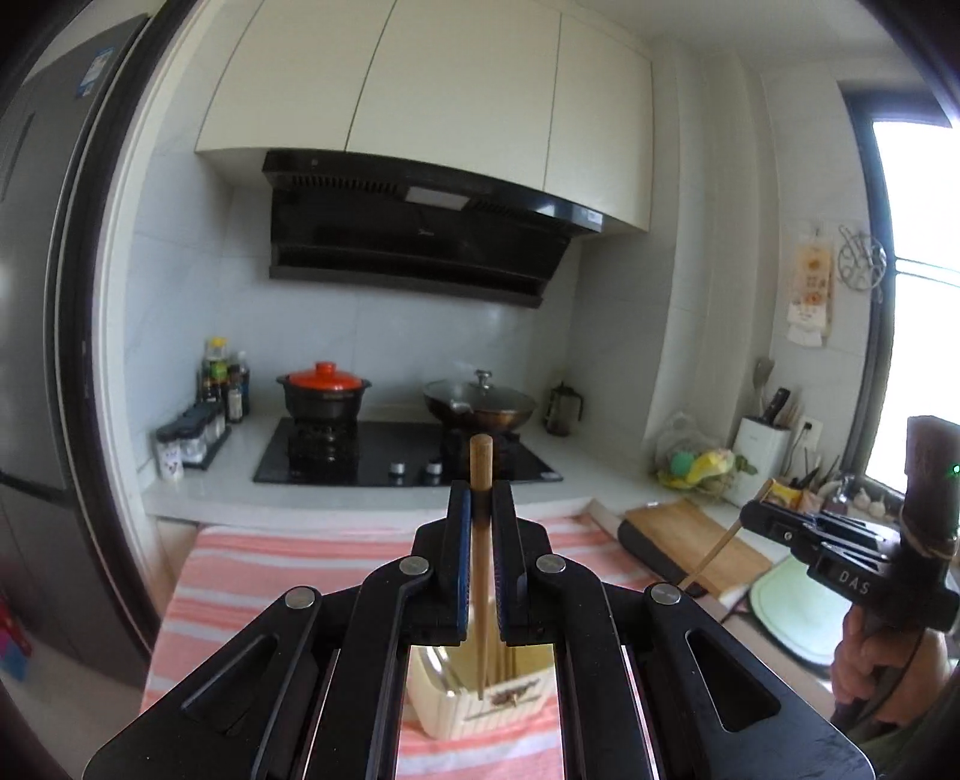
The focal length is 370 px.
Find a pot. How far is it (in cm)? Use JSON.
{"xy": [478, 407], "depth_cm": 92.0}
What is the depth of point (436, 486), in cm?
82.6
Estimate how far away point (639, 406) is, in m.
1.034
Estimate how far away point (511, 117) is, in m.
0.757
